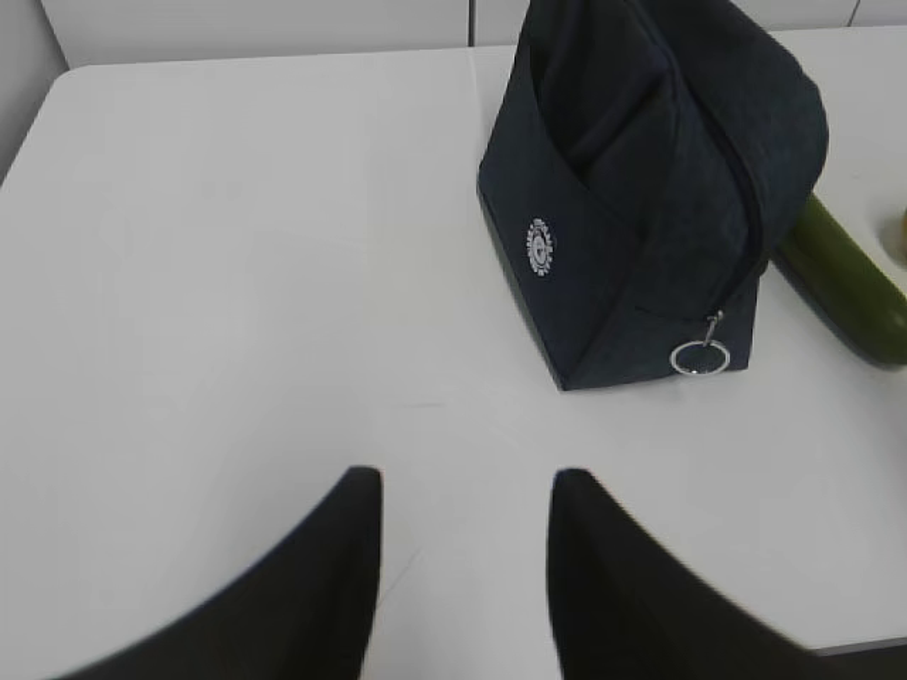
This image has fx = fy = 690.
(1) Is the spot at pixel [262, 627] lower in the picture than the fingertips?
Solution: Yes.
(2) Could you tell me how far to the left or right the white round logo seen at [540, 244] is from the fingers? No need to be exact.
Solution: It comes to 4 cm to the right.
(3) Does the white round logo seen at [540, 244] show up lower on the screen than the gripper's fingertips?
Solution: No.
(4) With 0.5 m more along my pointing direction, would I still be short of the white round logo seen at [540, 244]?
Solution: no
